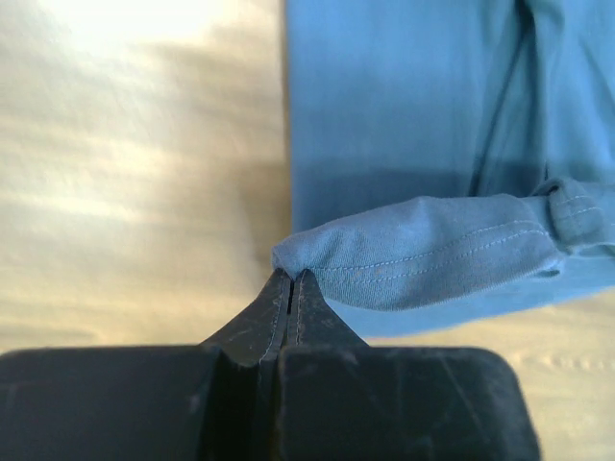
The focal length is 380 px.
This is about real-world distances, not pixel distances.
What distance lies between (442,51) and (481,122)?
0.164 ft

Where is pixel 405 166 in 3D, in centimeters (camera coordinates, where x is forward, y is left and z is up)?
(22.3, -5.6, 4.1)

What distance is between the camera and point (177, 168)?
0.20 m

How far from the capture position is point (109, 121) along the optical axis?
0.589 ft

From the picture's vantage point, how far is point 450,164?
0.23m

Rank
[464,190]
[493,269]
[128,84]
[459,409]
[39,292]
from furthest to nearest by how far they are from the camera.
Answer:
[464,190], [39,292], [128,84], [493,269], [459,409]

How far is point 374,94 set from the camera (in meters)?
0.20

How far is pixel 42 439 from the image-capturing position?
0.03 metres

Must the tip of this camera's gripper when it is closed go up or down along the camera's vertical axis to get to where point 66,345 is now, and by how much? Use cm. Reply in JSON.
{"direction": "down", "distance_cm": 4.9}

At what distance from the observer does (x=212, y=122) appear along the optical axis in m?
0.19

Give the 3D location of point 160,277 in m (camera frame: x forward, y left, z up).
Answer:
(0.219, 0.087, -0.024)

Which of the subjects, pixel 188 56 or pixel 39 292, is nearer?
pixel 188 56

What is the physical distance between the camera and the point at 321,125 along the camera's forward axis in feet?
0.67

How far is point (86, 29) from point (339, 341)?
175 millimetres

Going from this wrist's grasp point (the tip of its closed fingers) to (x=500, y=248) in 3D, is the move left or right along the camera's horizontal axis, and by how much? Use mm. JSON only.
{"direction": "right", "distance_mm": 81}

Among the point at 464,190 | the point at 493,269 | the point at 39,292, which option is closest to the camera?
the point at 493,269

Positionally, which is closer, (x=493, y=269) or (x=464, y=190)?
(x=493, y=269)

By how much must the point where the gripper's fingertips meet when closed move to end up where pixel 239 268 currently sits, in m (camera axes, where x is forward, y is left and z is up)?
(0.079, 0.037, -0.004)

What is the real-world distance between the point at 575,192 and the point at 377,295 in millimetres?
135

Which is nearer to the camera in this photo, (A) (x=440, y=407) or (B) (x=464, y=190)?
(A) (x=440, y=407)

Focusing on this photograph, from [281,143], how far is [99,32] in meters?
0.10

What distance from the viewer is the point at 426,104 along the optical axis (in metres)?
0.21

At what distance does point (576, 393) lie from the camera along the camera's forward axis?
1.223 feet

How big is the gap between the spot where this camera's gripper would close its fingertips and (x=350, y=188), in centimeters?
8.7

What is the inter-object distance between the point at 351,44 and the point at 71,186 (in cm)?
15.8

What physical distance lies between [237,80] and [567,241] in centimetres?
19.4

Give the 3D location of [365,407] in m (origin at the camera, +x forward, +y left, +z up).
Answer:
(0.030, -0.004, -0.014)
